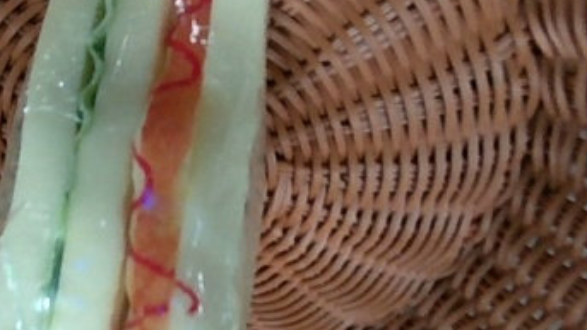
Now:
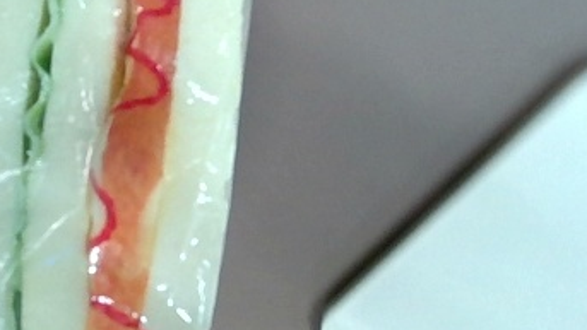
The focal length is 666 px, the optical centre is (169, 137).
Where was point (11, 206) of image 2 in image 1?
moved
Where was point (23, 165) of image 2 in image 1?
moved
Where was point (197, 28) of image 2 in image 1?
moved
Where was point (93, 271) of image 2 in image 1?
moved
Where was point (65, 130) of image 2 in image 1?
moved
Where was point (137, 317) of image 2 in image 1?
moved
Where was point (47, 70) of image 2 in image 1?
moved
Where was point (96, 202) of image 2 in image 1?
moved
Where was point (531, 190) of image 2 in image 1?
out of view
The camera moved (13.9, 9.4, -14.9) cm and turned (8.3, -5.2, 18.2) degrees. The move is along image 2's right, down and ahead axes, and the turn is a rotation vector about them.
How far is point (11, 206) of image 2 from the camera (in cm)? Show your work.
In image 1: it moved, so can't triangulate
Estimated depth ~ 11.6 cm
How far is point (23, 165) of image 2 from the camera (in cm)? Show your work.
In image 1: it moved, so can't triangulate
Estimated depth ~ 11.7 cm
